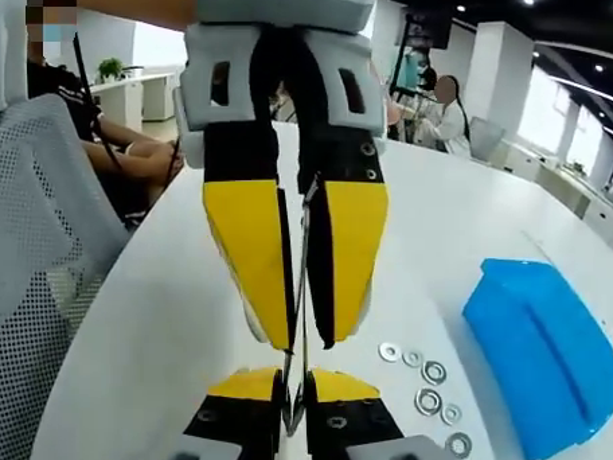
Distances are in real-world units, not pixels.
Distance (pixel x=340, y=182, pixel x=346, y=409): 6.9 centimeters.
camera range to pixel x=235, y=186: 7.4 centimeters.
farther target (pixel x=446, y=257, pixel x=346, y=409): Pixel x=446, y=257.
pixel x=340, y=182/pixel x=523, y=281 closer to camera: Pixel x=340, y=182.
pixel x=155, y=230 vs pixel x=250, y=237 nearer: Pixel x=250, y=237.
